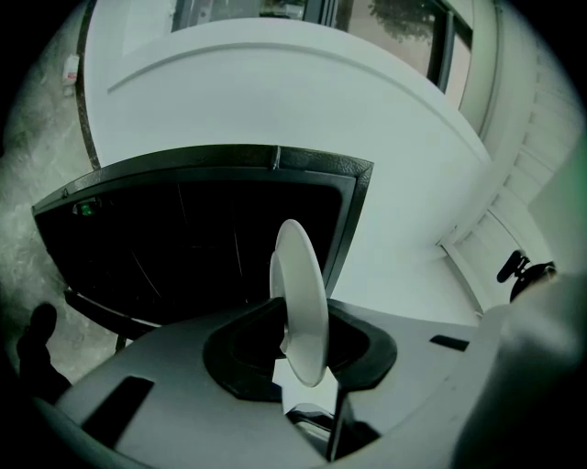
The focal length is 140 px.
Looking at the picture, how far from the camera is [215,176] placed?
0.378 feet

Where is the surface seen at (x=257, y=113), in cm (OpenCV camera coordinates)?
(-11.2, -33.8, 31.2)

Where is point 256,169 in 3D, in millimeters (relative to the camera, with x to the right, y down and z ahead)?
(-38, -58, 120)

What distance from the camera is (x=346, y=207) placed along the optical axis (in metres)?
0.16

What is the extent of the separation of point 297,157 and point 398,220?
31.82 inches

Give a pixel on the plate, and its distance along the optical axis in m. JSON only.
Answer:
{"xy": [302, 311], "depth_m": 0.096}

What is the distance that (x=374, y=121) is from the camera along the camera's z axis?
355mm

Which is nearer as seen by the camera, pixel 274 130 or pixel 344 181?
pixel 344 181

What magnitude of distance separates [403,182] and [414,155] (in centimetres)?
13.5

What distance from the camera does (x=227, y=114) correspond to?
29.7 cm

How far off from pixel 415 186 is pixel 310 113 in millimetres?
618

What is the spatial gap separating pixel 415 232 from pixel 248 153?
1.11 m

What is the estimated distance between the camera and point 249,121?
32.4 centimetres

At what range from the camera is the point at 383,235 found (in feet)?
2.46

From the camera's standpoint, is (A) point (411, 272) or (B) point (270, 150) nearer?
(B) point (270, 150)

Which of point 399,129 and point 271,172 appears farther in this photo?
point 399,129

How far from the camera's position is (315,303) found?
0.09m

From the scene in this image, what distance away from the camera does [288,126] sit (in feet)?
1.15
